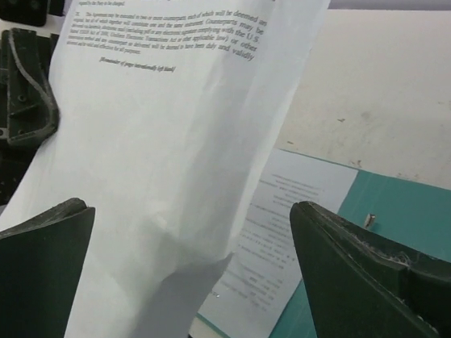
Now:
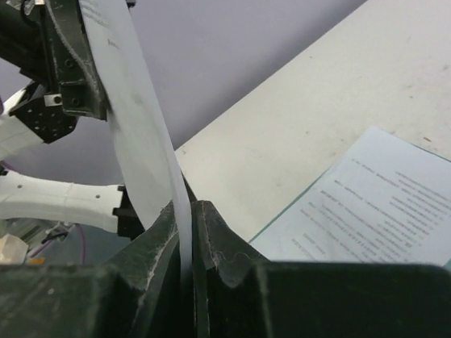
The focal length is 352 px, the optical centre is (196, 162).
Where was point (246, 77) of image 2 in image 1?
hidden
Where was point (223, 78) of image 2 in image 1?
hidden
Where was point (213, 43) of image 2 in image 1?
hidden
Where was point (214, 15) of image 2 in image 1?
hidden
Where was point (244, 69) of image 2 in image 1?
hidden
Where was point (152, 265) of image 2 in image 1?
on the gripper
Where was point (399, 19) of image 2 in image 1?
hidden
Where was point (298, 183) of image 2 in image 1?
hidden
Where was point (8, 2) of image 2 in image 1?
moved
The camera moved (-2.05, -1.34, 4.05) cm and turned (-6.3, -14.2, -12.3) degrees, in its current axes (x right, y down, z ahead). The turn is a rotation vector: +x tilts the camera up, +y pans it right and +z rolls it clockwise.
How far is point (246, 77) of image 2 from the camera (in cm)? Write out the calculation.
Match in image 1: hidden, so can't triangulate
Depth ~ 85.0 cm
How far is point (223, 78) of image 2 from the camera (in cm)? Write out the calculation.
Match in image 1: hidden, so can't triangulate
Depth ~ 83.1 cm
